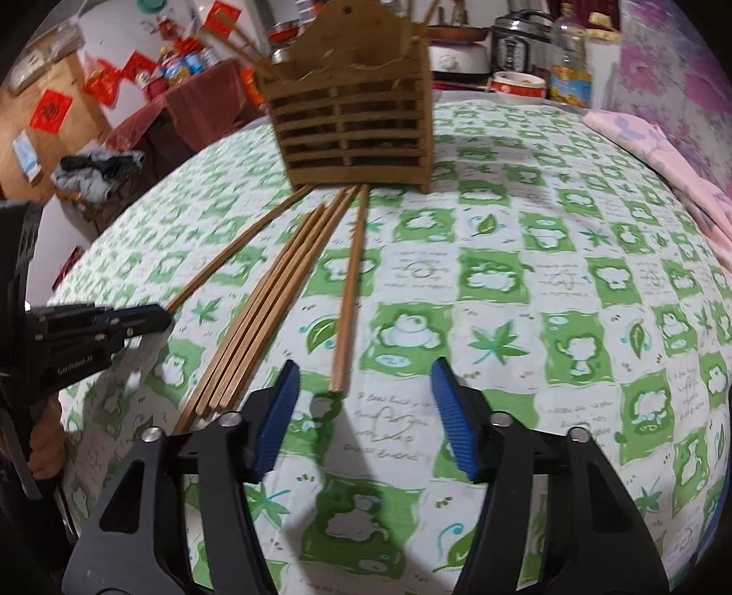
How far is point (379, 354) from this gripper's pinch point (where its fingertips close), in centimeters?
1.2

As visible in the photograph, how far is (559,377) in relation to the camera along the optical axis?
0.11 meters

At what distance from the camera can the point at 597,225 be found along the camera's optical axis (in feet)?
0.56

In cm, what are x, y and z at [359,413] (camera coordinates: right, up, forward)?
(-0.3, -5.4, 12.0)

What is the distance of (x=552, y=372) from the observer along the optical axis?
0.367 ft

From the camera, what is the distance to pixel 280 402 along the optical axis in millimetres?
89

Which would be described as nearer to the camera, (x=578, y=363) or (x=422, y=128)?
(x=578, y=363)

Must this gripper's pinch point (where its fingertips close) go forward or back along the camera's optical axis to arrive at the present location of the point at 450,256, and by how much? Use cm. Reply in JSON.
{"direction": "forward", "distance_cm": 4.3}

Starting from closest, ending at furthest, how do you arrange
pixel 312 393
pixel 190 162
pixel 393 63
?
pixel 312 393
pixel 393 63
pixel 190 162

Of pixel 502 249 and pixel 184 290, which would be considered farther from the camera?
pixel 184 290

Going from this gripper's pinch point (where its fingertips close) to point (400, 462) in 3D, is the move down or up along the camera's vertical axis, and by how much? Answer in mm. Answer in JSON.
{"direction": "down", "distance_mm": 34}

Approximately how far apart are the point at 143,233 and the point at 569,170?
54.4 cm

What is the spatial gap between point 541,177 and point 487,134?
0.441 feet

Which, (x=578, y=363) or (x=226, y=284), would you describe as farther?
(x=226, y=284)

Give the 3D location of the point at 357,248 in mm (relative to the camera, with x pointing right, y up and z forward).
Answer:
(-6, 31, 189)

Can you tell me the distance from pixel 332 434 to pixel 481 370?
7.5 cm

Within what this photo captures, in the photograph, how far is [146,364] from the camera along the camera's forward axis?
15.3 cm

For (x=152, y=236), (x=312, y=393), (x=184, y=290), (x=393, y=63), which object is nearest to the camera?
(x=312, y=393)

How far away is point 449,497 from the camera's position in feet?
0.29

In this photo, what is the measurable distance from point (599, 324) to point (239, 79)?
92.75 inches

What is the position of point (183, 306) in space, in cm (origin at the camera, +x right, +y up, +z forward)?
(-14.2, -1.0, 18.4)

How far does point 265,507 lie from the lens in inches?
3.62

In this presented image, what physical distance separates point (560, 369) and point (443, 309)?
0.234 feet

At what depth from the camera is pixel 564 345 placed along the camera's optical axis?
118mm

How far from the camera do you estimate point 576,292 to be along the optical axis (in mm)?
137

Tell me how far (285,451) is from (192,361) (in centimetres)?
8.9

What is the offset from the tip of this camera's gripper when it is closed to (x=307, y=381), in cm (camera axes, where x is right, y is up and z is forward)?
(-3.1, -0.7, 0.5)
